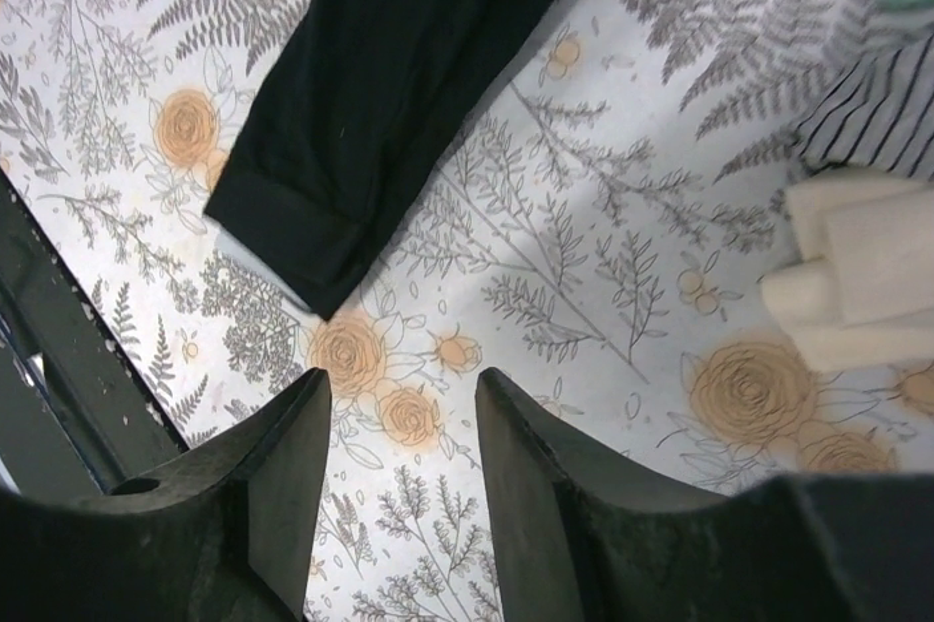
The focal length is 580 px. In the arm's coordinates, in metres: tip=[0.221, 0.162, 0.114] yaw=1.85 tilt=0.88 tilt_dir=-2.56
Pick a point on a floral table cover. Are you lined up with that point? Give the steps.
Floral table cover: at (593, 237)
Going straight down, the gripper lands at: (490, 340)
Gap right in the image ≈ 0.043 m
Gap up in the image ≈ 0.044 m
Image right, in the arm's axes = (cos(yaw), sin(yaw)) = (cos(1.85), sin(1.85)) = (-0.276, 0.961)
Image up, in the arm's axes = (-sin(yaw), cos(yaw)) = (-0.961, -0.276)
Move = gap right * image right + gap up * image up = 0.043 * (-0.276, 0.961) + 0.044 * (-0.961, -0.276) = (-0.054, 0.029) m
New position = tip + move = (0.221, 0.162) + (-0.054, 0.029) = (0.167, 0.191) m
Length of the move = sqrt((-0.054)^2 + 0.029^2) = 0.061 m
Lined up (within 0.02 m)? 0.061 >= 0.02, so no
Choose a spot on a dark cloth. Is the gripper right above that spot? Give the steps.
Dark cloth: at (397, 51)
Going straight down, the gripper lands at: (490, 340)
Gap right in the image ≈ -0.039 m
Gap up in the image ≈ 0.127 m
Image right, in the arm's axes = (cos(yaw), sin(yaw)) = (cos(1.85), sin(1.85)) = (-0.276, 0.961)
Image up, in the arm's axes = (-sin(yaw), cos(yaw)) = (-0.961, -0.276)
Move = gap right * image right + gap up * image up = -0.039 * (-0.276, 0.961) + 0.127 * (-0.961, -0.276) = (-0.111, -0.073) m
New position = tip + move = (0.221, 0.162) + (-0.111, -0.073) = (0.110, 0.089) m
Length of the move = sqrt((-0.111)^2 + (-0.073)^2) = 0.133 m
Lined up (within 0.02 m)? 0.133 >= 0.02, so no
